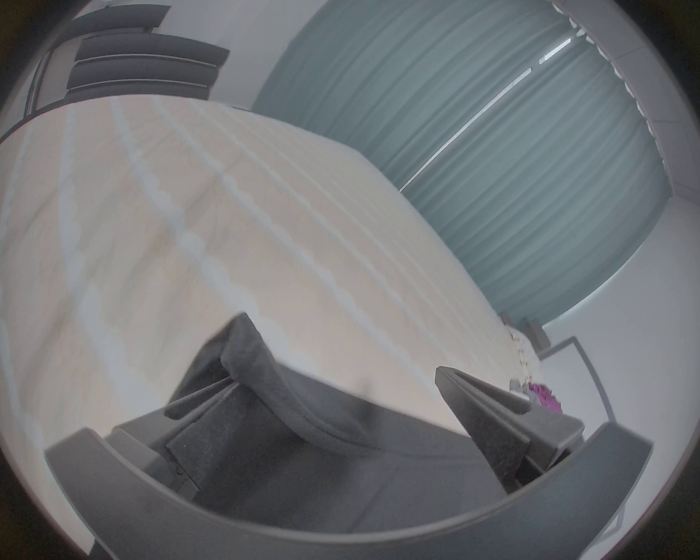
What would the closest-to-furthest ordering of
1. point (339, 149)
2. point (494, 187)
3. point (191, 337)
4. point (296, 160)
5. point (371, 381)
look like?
point (191, 337) < point (371, 381) < point (296, 160) < point (339, 149) < point (494, 187)

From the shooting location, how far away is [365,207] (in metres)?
0.386

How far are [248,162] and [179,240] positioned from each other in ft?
0.547

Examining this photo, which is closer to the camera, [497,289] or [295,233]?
[295,233]

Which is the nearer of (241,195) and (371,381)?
(371,381)

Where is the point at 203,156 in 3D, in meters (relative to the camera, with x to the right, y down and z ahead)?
(-0.165, -0.138, 0.156)

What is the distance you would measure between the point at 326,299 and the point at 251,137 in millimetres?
311

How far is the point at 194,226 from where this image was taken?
0.372ft

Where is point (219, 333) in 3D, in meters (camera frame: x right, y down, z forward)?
(-0.072, 0.030, 0.090)

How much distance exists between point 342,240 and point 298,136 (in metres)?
0.407

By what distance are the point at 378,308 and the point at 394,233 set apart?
0.257 m

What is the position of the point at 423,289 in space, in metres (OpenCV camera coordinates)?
(0.133, 0.018, 0.330)

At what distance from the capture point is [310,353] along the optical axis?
0.406ft

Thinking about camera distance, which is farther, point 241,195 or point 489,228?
point 489,228

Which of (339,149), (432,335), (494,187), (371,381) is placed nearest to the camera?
(371,381)

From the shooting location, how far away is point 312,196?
0.847ft

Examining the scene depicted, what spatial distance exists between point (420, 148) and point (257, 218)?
1335 millimetres

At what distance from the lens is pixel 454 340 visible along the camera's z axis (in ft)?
0.990

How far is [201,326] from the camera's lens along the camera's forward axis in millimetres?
86

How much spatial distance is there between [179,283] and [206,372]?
0.183ft

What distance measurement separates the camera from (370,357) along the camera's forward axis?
0.157 metres

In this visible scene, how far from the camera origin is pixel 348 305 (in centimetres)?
17.7

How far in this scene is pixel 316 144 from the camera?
489mm
